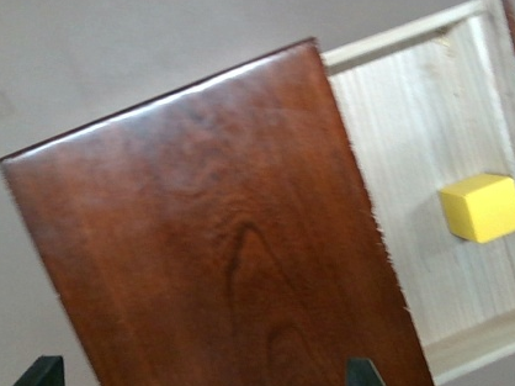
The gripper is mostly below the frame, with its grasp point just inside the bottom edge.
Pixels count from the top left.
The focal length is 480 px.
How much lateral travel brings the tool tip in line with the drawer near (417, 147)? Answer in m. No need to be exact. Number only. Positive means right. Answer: +0.19
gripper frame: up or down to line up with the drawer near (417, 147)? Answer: up
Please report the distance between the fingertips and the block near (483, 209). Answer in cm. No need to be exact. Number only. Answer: 36
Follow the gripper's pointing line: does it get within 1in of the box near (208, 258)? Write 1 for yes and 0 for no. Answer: 1
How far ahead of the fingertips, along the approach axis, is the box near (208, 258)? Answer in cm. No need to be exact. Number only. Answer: 21
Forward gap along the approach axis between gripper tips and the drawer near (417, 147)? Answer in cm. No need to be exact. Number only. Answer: 31
